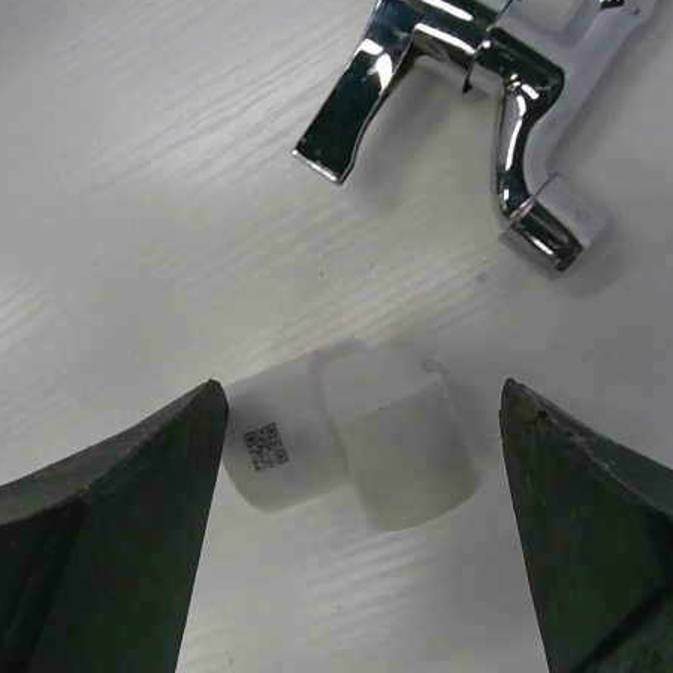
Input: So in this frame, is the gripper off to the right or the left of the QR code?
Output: Right
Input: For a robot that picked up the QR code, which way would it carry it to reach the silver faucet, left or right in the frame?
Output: Right
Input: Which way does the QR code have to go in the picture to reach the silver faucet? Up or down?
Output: Up
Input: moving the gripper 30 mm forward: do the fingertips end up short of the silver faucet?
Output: Yes
